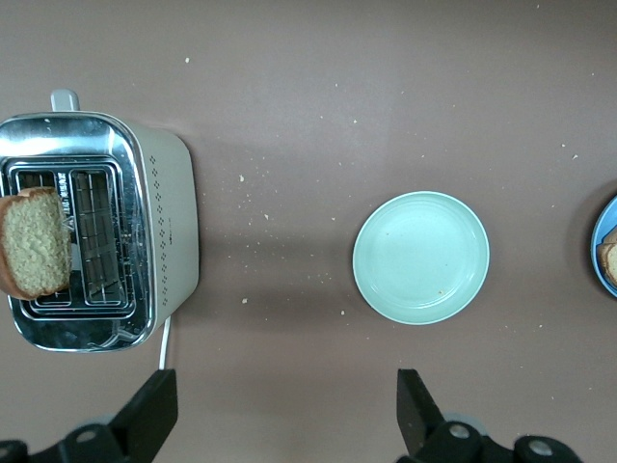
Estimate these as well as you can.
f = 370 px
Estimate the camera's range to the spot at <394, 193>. 0.544 metres
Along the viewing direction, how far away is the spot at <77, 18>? 0.503 metres
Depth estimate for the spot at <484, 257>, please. 0.544 metres
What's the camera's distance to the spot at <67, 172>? 0.361 metres
